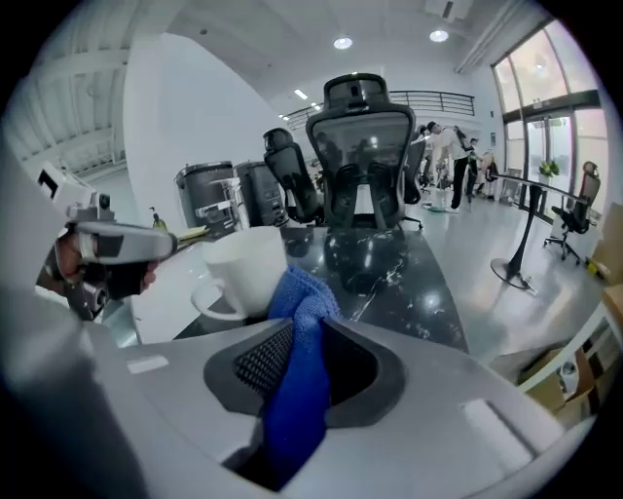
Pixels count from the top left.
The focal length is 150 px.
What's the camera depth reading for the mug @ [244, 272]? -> 111 millimetres
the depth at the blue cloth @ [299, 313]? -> 109 millimetres
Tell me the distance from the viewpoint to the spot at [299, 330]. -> 102 millimetres
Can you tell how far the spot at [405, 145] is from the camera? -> 529 millimetres
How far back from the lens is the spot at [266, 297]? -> 126 millimetres
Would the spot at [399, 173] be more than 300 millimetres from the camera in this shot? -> yes
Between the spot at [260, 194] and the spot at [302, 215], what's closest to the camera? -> the spot at [302, 215]
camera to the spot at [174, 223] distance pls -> 1147 millimetres
